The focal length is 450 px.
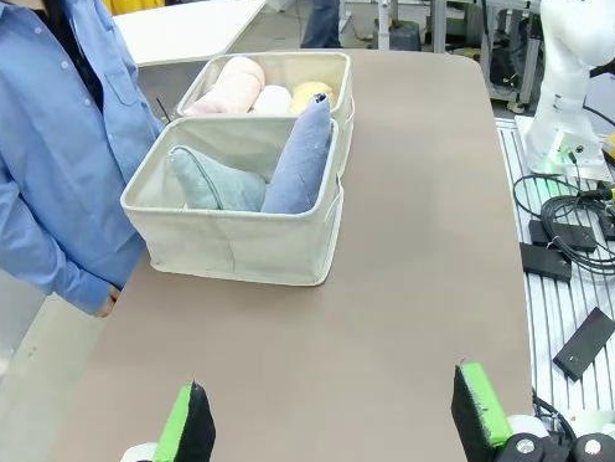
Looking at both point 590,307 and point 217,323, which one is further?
point 590,307

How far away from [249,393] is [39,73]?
0.575 m

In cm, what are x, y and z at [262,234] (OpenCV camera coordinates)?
(-5.7, 0.4, 56.6)

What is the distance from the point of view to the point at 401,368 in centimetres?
53.5

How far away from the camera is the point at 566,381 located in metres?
0.631

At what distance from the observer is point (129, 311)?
619 millimetres

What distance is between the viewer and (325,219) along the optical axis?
0.593 meters

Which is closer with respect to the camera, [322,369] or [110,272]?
[322,369]

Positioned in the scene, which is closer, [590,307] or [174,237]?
[174,237]

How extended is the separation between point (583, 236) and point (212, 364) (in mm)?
768

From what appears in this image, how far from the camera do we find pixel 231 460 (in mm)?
468

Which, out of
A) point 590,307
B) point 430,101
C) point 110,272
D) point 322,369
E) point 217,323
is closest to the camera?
point 322,369

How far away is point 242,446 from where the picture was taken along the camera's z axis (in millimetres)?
478

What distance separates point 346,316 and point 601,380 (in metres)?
0.472

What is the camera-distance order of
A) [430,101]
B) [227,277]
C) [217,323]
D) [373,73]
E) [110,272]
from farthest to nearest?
1. [373,73]
2. [430,101]
3. [110,272]
4. [227,277]
5. [217,323]

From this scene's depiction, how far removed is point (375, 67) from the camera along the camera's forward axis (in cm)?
106.4

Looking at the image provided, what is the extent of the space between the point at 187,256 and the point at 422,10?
3.606 metres

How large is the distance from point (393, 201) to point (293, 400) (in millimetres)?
371

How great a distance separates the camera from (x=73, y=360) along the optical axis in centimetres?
153.7

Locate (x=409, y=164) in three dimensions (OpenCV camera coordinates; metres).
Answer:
(0.186, -0.121, 0.795)

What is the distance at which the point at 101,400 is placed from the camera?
523 mm

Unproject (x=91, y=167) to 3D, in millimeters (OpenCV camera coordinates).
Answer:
(-382, -118, 727)

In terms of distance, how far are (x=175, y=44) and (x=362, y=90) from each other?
72.6 cm
